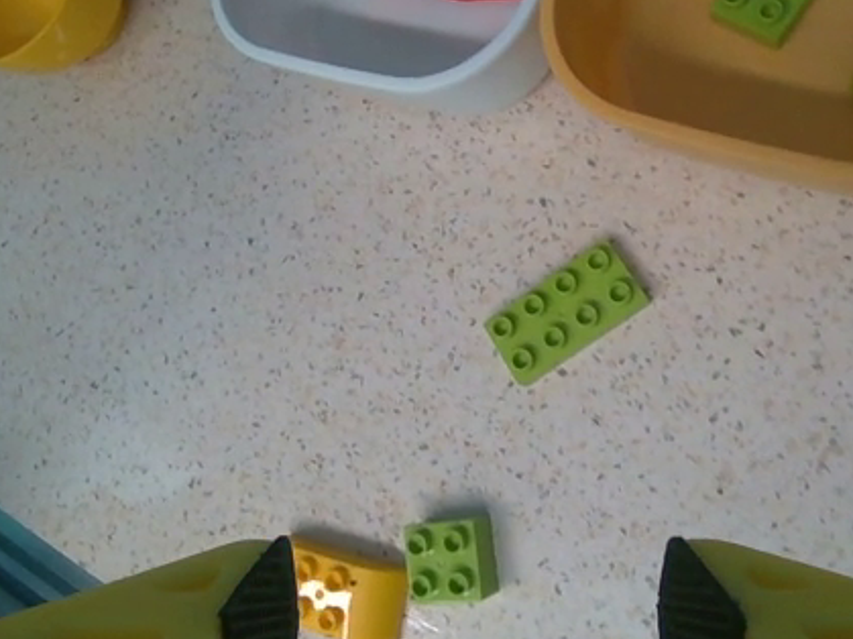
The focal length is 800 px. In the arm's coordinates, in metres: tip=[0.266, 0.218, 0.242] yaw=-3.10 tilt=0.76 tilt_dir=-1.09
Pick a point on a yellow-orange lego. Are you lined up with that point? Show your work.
Yellow-orange lego: pixel (351, 595)
Where the gripper would land if lowered vertically: (703, 494)
Offset right in the picture ≈ -0.143 m
Offset up in the picture ≈ -0.042 m
Picture right, in the arm's axes = (cos(yaw), sin(yaw)) = (cos(-3.10), sin(-3.10)) = (-0.999, -0.042)
Picture up, in the arm's axes = (-sin(yaw), cos(yaw)) = (0.042, -0.999)
Move = offset right * picture right + offset up * picture up = -0.143 * (-0.999, -0.042) + (-0.042) * (0.042, -0.999) = (0.141, 0.048) m
Target = tip + move = (0.266, 0.218) + (0.141, 0.048) = (0.407, 0.266) m
Length of the move = sqrt(0.141^2 + 0.048^2) = 0.149 m
Lined up (within 0.02 m)? 0.149 >= 0.02, so no
